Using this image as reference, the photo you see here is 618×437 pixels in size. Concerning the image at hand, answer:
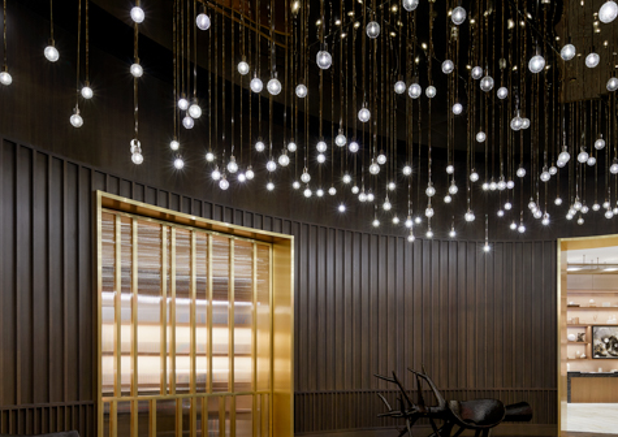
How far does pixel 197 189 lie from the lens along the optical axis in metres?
8.58

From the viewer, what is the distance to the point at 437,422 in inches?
434

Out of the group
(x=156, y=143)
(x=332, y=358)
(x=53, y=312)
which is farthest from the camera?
(x=332, y=358)

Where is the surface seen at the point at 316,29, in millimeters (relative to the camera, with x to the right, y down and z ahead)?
(104, -2439, 8094)

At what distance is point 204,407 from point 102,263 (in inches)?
107

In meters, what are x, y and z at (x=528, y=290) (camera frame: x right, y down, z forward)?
(4.12, 1.36, 11.32)

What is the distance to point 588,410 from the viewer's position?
50.8 feet

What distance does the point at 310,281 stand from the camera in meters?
9.86

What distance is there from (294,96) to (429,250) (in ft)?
13.4

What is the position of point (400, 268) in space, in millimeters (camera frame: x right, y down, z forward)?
(1617, 897, 10794)

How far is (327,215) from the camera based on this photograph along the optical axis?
33.6ft

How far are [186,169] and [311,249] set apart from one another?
2.56 meters

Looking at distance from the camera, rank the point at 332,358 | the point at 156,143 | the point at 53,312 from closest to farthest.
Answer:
the point at 53,312
the point at 156,143
the point at 332,358

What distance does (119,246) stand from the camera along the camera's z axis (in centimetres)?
796

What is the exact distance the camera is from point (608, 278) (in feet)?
64.1

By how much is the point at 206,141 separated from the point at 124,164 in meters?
1.41

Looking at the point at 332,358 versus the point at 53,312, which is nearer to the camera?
the point at 53,312

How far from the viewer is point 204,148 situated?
8.77 meters

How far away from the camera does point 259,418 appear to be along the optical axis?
9498mm

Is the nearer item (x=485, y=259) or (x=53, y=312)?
(x=53, y=312)

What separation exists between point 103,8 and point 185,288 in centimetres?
385

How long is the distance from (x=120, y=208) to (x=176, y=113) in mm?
1408

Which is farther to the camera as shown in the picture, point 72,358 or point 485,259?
point 485,259
